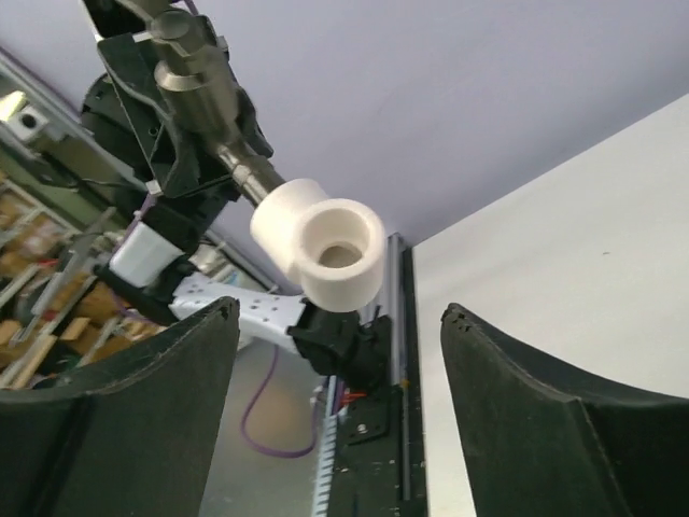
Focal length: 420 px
Operator: Depth of pixel <636, 152> from the viewer, in millimetres?
Robot: That's 546 millimetres.
Operator: Depth of pixel <92, 25> from the viewer, in millimetres?
Robot: That's 264 millimetres.
Operator: Depth of pixel <45, 42> from the viewer, in millimetres?
Robot: That's 675 millimetres.
Operator: Depth of pixel <392, 295> from the viewer, in millimetres?
Robot: That's 691 millimetres.
Operator: Depth of pixel <573, 55> from the viewer, in millimetres?
Robot: That's 595 millimetres.
Operator: Depth of pixel <333, 447> from the viewer, in millimetres?
Robot: That's 558 millimetres.
Operator: Find the distance between pixel <291, 315> and the camera. [millimetres]
Robot: It's 530 millimetres away.
Operator: Not the pixel distance, the real one: how far is pixel <392, 295> from pixel <636, 152>, in millimetres?
Robot: Approximately 392 millimetres.
